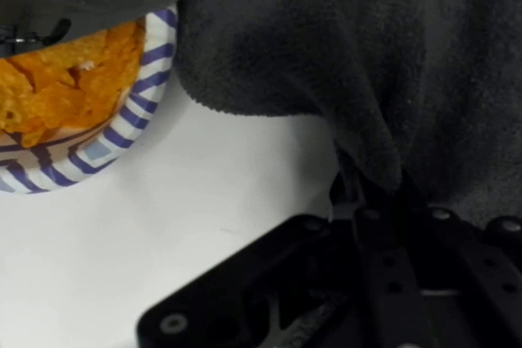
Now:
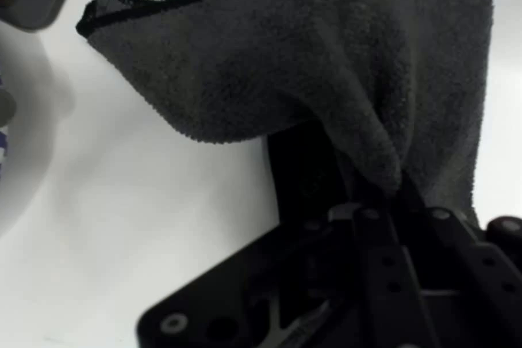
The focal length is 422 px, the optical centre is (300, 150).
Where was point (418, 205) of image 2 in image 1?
on the gripper
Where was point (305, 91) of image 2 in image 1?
moved
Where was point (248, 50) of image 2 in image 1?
moved
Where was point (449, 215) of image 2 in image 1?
on the gripper
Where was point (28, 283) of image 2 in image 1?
[199, 178]
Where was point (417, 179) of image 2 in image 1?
moved
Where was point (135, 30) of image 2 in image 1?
out of view
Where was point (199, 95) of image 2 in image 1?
moved
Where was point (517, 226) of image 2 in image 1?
on the gripper
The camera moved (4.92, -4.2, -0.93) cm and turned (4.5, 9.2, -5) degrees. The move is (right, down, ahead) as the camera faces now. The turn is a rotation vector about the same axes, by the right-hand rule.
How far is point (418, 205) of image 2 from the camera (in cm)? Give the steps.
Match in image 1: it moves with the camera, so can't triangulate
Depth by eye: about 13.7 cm
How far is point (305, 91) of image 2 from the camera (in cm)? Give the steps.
Match in image 1: it moved, so can't triangulate
Depth by eye: about 14.6 cm
